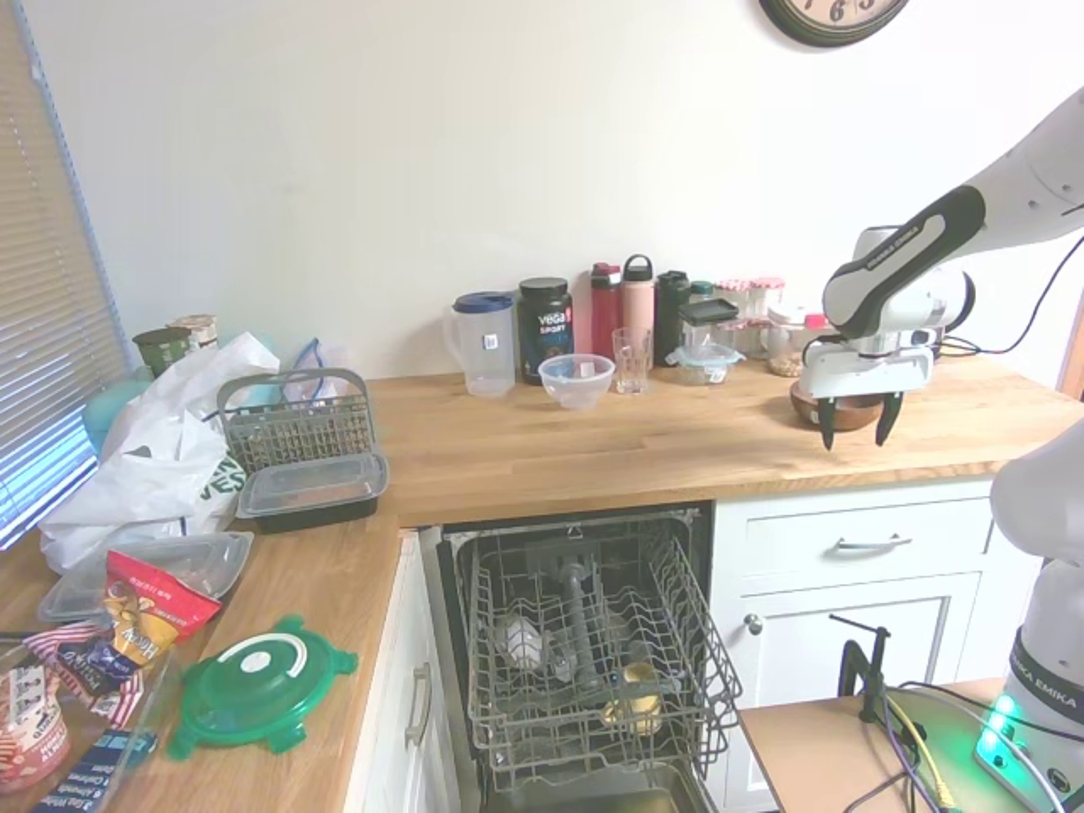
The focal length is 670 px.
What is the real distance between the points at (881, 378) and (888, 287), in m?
0.264
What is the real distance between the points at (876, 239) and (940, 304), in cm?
13.2
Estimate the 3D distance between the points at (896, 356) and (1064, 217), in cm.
36.6
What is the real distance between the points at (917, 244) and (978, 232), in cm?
6.4
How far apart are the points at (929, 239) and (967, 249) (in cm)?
4.0
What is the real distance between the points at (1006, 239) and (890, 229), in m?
0.229
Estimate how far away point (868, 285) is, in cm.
82.9
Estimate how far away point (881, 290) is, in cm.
81.2
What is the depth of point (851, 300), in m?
0.852
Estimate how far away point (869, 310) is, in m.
0.837
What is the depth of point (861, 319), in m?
0.850
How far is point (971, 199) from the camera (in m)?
0.698
